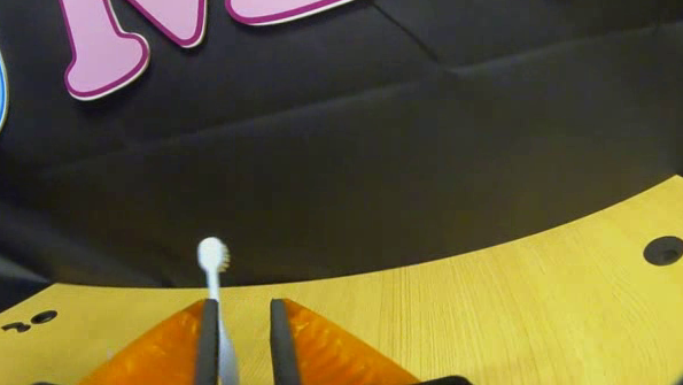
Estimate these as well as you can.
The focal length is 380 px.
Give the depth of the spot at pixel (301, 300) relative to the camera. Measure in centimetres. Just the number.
42.5

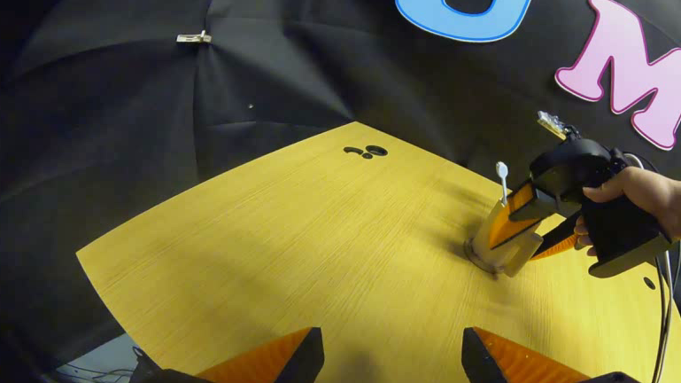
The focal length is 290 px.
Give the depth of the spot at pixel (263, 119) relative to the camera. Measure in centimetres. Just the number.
74.3

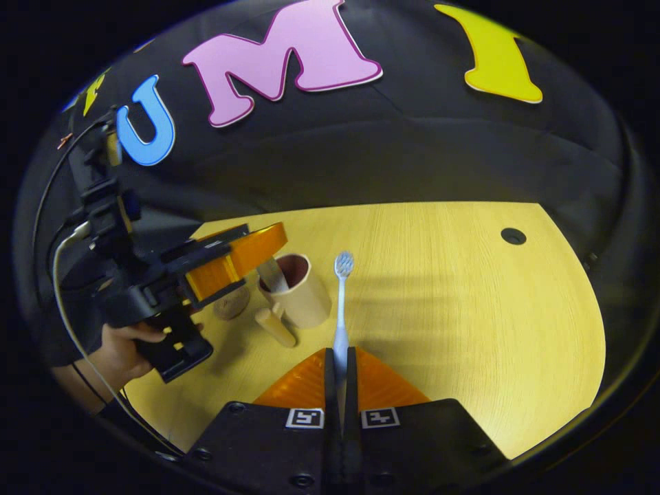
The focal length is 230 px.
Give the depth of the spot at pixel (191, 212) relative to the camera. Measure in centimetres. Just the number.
69.1

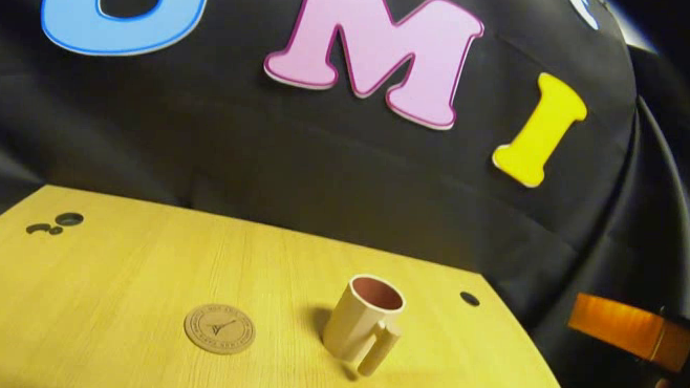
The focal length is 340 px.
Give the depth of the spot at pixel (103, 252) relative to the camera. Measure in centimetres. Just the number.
40.3

